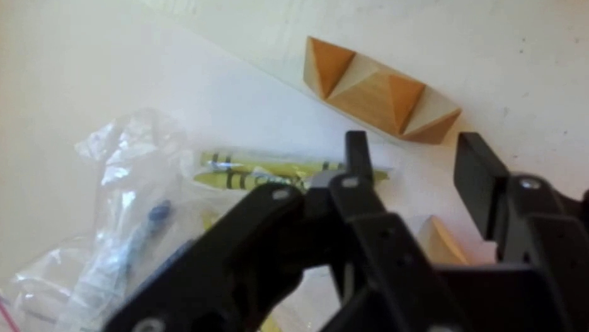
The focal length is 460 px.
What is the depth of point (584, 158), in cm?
17.8
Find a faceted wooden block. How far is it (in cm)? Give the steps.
Position in the image: (382, 94)
Opposite edges: (304, 60), (449, 129)
Size in the image = √((449 − 304)² + (129 − 60)²) = 161 px
Physical size ≈ 6.2 cm
Depth = focal length × physical size ÷ size in the image = 460 × 6.2 ÷ 161 = 17.7 cm
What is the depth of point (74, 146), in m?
0.239
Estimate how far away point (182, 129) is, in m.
0.221
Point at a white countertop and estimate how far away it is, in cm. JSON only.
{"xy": [550, 85], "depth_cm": 17.7}
